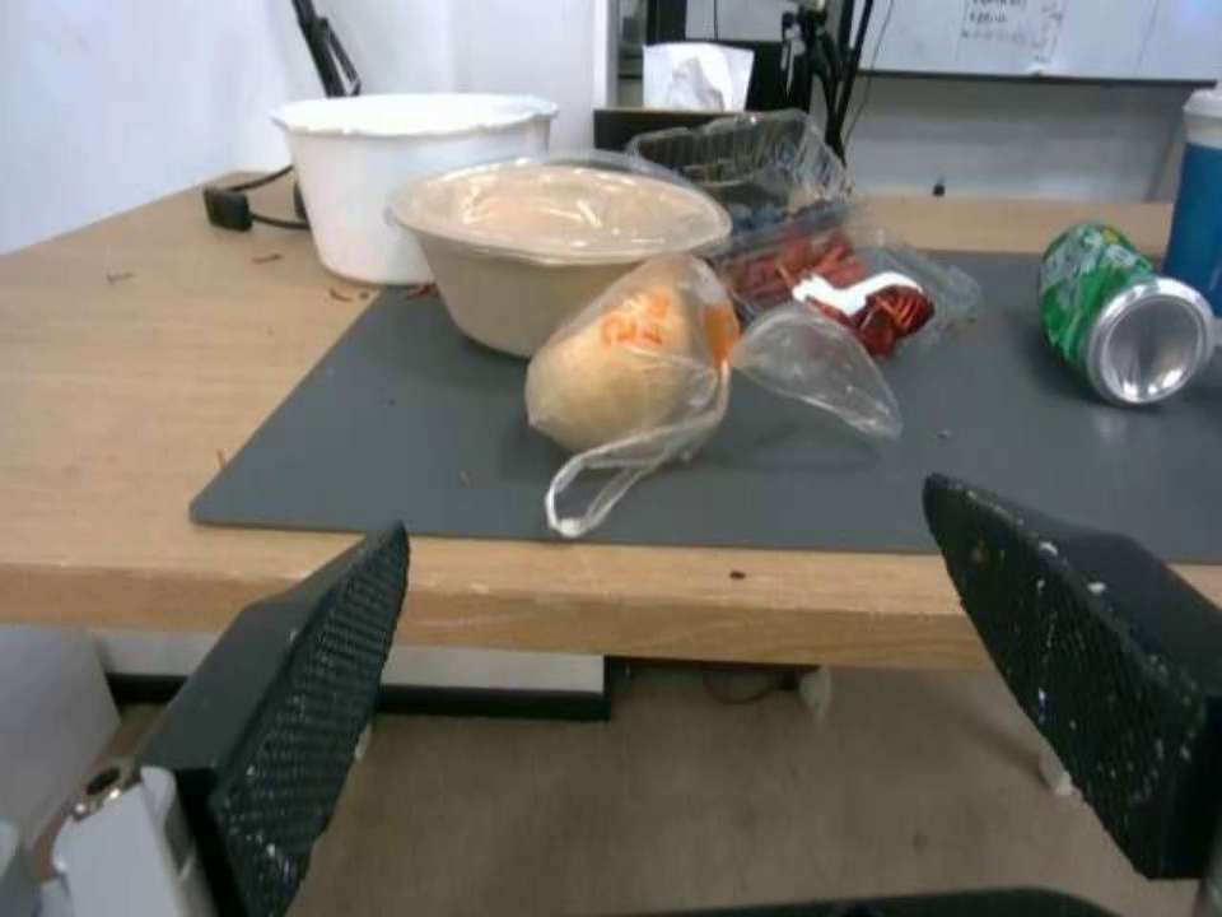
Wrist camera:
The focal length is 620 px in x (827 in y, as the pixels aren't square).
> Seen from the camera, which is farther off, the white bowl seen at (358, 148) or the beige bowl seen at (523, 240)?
white bowl
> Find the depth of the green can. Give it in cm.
33.8
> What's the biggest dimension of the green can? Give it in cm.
12.1
